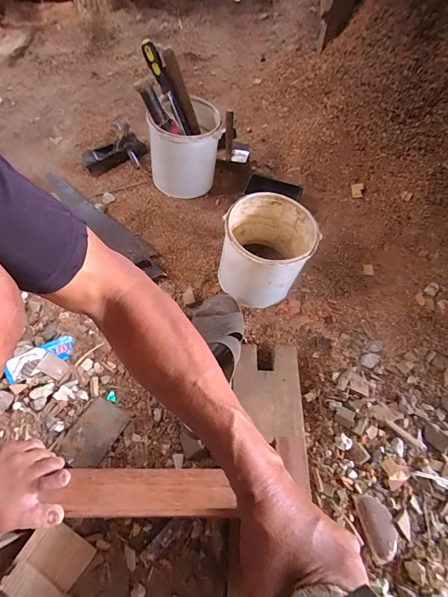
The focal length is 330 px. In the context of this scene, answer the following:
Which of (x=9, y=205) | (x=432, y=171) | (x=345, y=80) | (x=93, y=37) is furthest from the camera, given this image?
(x=93, y=37)

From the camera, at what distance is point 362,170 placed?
0.964 metres

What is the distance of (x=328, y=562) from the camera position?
0.246 meters

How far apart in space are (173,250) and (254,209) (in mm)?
230

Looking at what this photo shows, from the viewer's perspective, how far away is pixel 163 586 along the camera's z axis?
0.501m

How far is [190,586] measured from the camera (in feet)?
1.643

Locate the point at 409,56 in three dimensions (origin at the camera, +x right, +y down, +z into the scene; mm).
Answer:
(522, -685, 955)

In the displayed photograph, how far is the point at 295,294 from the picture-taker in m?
0.805

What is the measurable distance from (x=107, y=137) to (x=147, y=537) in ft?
3.457

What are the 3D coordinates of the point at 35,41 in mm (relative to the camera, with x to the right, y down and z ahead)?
(-826, -1127, 1430)

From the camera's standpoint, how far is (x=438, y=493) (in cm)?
58.0

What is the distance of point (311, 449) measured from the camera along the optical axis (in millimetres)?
621

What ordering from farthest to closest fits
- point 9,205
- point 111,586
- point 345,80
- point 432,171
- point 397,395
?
point 345,80
point 432,171
point 397,395
point 111,586
point 9,205

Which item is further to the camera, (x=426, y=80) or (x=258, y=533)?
(x=426, y=80)

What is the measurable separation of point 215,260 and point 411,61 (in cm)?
81.7

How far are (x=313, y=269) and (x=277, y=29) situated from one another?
1381 millimetres

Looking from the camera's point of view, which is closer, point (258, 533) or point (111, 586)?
point (258, 533)

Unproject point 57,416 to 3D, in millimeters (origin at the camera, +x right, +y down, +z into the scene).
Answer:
(-319, 225, 634)

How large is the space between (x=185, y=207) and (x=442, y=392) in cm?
73.6

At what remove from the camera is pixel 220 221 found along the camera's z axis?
2.898 feet

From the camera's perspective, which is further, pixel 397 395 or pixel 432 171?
pixel 432 171

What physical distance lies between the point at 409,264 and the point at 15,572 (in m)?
0.987

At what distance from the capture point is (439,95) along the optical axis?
3.013 feet
